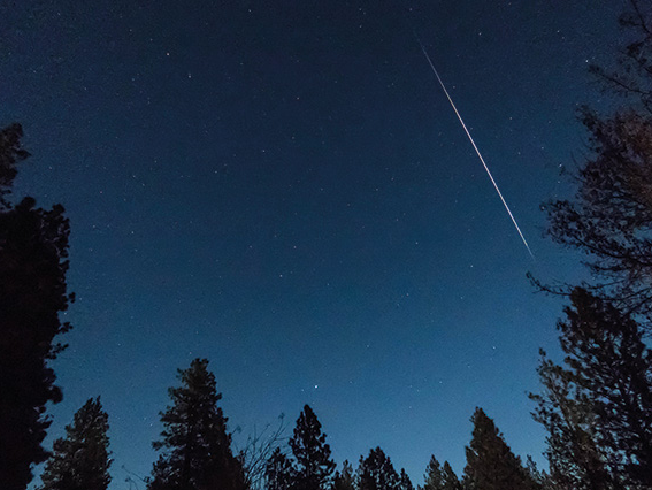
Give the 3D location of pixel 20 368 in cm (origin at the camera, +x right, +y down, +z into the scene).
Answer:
(-1023, 413, 1167)

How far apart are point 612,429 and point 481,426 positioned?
18.9 meters

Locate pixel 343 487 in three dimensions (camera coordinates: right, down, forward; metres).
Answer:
(2.01, 27.66, 39.34)

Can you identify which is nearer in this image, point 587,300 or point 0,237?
point 587,300

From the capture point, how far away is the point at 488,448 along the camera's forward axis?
30.5 metres

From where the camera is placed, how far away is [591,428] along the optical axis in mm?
16785

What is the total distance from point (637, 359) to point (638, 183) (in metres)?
13.7

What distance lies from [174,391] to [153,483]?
16.1ft

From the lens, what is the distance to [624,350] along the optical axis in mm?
15879

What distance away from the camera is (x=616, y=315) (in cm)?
724

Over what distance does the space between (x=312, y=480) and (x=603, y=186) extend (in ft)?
104

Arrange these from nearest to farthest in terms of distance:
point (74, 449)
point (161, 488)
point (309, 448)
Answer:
1. point (161, 488)
2. point (74, 449)
3. point (309, 448)

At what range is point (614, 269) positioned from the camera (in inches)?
286

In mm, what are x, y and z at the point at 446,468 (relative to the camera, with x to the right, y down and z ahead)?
(15973, 29468, 45063)

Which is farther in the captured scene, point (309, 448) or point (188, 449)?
point (309, 448)

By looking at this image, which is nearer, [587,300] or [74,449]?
[587,300]

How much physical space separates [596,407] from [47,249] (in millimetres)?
25115

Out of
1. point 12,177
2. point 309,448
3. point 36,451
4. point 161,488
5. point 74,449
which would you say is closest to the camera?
point 36,451

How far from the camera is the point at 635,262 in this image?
22.6ft

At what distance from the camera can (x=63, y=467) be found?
23.3m

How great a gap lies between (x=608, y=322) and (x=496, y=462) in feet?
96.2

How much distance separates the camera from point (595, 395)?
1623 cm

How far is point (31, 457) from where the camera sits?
37.9ft
